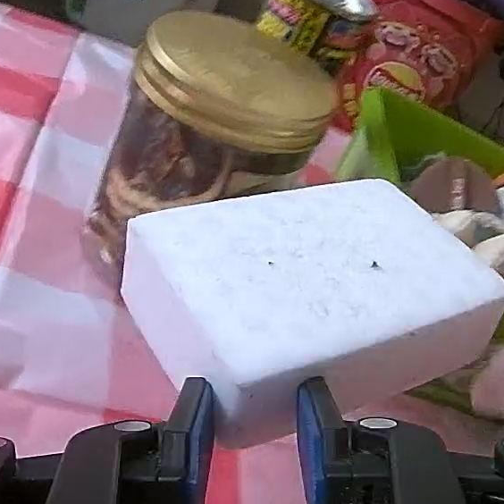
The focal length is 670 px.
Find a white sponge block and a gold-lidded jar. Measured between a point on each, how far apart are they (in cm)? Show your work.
White sponge block: pixel (338, 281), depth ≈ 16.2 cm
Gold-lidded jar: pixel (228, 113), depth ≈ 23.2 cm
Offset in the image plane ≈ 6.3 cm
Depth offset = 23.2 - 16.2 = 7.0 cm
Straight-line distance = √(offset in the image plane² + depth offset²) = √(6.3² + 7.0²) = 9.4 cm
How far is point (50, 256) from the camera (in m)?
0.285
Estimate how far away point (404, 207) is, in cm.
18.9
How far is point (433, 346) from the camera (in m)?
0.162
